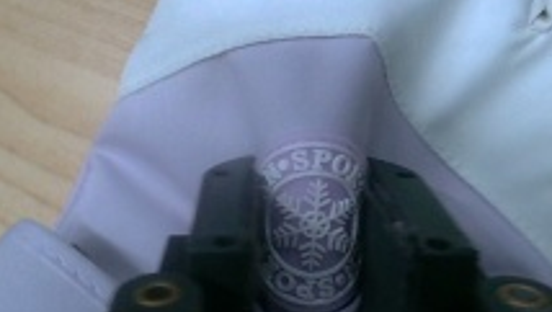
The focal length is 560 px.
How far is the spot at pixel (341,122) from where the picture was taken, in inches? 3.5 in
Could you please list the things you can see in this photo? I can see a pale blue and lavender item with a round snowflake emblem, black gripper fingers, and a light wood-grain surface.
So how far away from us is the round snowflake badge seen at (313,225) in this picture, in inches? 3.4 in
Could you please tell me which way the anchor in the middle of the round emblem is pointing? The round emblem actually has a snowflake in the middle, not an anchor.
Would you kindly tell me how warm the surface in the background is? Sorry, I can't tell from a photo.
